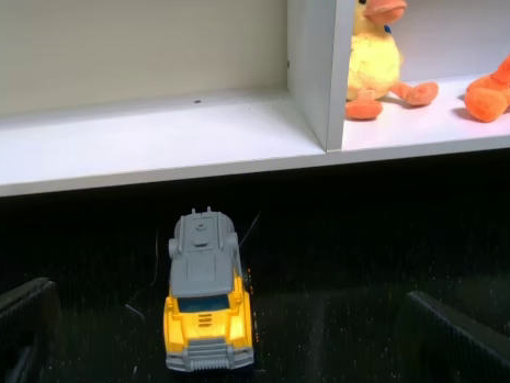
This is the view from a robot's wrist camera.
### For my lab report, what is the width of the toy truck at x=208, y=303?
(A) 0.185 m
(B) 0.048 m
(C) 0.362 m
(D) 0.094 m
B

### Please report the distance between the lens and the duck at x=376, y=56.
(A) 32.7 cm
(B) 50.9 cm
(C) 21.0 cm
A

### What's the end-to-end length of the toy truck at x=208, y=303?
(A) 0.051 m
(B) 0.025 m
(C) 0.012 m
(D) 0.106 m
D

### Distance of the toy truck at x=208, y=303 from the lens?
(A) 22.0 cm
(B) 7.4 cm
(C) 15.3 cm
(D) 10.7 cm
A

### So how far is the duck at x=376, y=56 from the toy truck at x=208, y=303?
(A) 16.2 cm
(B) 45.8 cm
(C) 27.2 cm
C

